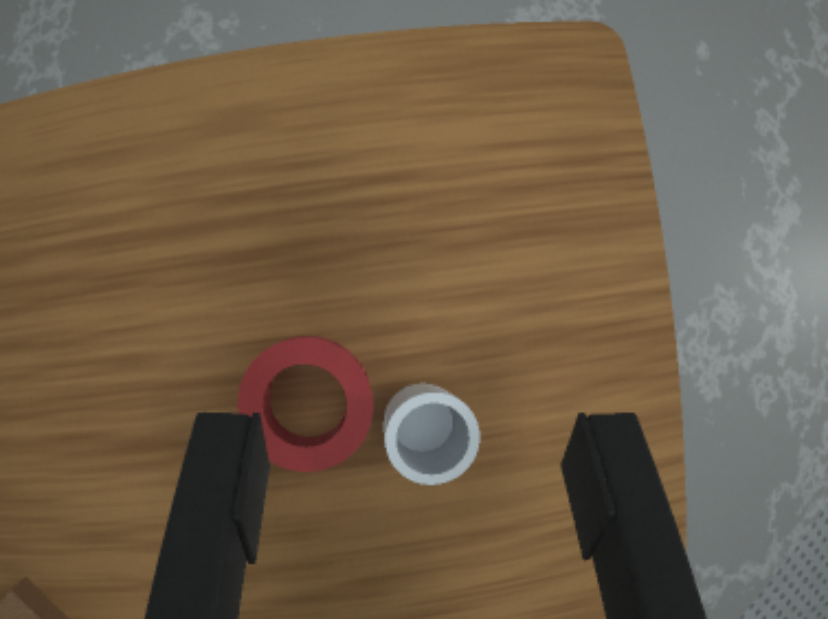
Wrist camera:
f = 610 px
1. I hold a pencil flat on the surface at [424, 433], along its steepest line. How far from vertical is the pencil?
about 90 deg
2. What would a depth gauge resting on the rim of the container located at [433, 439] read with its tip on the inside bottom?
about 32 mm
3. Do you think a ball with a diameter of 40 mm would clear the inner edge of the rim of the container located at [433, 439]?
nope
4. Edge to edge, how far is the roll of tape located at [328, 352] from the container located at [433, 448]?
about 5 mm
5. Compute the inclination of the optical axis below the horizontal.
about 84 deg
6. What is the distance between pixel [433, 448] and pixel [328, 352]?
about 61 mm
